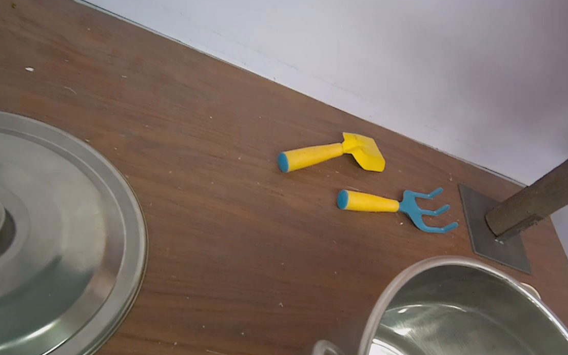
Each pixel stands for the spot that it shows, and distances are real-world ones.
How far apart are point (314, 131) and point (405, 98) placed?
19.7 centimetres

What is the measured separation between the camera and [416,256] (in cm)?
49.9

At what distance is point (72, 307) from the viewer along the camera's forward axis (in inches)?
11.70

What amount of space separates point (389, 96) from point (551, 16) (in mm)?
257

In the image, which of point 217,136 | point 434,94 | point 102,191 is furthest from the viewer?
point 434,94

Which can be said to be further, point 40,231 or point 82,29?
point 82,29

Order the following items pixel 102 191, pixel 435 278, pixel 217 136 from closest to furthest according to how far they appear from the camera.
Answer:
pixel 435 278, pixel 102 191, pixel 217 136

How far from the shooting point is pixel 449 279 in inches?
11.58

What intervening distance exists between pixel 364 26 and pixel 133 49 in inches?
13.63

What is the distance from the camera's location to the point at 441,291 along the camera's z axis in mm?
308

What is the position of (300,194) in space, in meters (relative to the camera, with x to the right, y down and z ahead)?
(0.024, 0.026, 0.484)

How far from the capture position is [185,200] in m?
0.413

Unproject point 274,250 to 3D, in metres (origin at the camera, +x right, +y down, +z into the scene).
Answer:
(-0.011, 0.086, 0.416)

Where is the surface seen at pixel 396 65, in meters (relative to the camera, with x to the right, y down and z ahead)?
(0.193, -0.172, 0.619)

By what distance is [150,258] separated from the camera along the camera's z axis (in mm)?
356

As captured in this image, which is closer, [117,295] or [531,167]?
[117,295]

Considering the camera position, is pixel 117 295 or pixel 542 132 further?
pixel 542 132

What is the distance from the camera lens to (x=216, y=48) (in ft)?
1.966

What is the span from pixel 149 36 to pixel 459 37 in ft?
1.595

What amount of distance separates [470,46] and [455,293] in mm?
441

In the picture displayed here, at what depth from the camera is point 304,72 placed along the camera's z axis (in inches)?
24.60

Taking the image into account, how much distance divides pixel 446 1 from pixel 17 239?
0.614 m

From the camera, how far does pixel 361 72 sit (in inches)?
24.66
